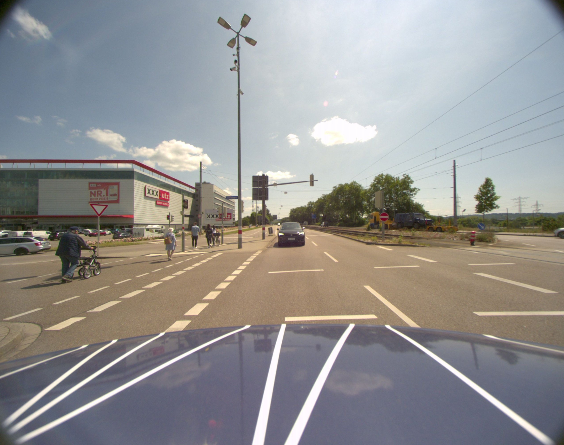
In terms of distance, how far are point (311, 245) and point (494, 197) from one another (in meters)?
34.7

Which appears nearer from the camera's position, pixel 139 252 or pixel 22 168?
pixel 139 252

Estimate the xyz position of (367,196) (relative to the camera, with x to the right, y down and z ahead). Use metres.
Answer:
(23.48, -7.03, 54.97)

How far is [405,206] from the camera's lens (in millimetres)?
46118

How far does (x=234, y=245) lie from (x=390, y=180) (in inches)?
1850

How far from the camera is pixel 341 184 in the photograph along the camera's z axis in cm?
7772

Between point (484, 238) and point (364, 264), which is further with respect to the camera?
point (484, 238)

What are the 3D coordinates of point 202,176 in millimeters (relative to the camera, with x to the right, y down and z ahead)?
(-12880, -7402, 33017)

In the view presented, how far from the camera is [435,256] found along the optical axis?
8749mm

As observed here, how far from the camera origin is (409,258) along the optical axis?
28.5ft

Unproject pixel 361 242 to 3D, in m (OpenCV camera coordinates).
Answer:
(5.62, 1.43, 14.17)

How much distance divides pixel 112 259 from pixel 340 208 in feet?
248

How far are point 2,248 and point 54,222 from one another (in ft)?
301

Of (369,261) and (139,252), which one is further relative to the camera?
(139,252)

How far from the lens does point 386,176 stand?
5047cm

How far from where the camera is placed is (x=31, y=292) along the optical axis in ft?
18.6

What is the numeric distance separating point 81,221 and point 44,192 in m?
17.7

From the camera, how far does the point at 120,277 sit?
7113mm

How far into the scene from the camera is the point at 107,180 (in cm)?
7845

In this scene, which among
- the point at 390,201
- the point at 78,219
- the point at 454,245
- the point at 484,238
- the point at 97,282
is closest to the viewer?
the point at 97,282

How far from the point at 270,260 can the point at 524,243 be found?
1794 centimetres

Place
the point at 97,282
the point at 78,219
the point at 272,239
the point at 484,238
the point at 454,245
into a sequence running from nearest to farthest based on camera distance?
the point at 97,282 → the point at 454,245 → the point at 484,238 → the point at 272,239 → the point at 78,219

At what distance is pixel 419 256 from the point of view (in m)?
9.13
